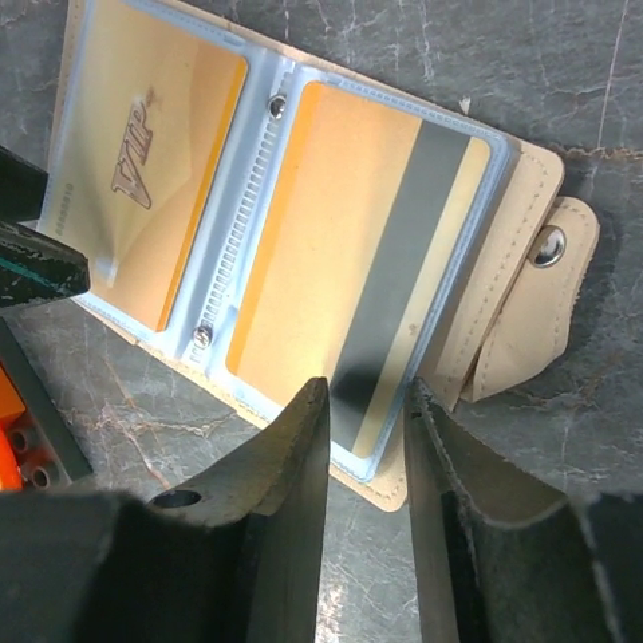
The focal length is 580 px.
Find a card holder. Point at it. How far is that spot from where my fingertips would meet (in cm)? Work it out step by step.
Where the fingertips would meet: at (366, 388), depth ≈ 15.0 cm
Card holder: at (273, 197), depth ≈ 15.5 cm
Ahead = object depth - fingertip depth = 15.5 - 15.0 = 0.5 cm
Right of the fingertips ≈ -2.5 cm
Down from the fingertips ≈ -5.0 cm
Total distance = √(ahead² + right² + down²) = √(0.5² + (-2.5)² + (-5.0)²) = 5.6 cm
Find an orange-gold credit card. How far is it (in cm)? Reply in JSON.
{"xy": [156, 79], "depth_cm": 16.5}
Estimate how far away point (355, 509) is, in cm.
17.0
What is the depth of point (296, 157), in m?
0.151
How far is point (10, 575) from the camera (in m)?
0.031
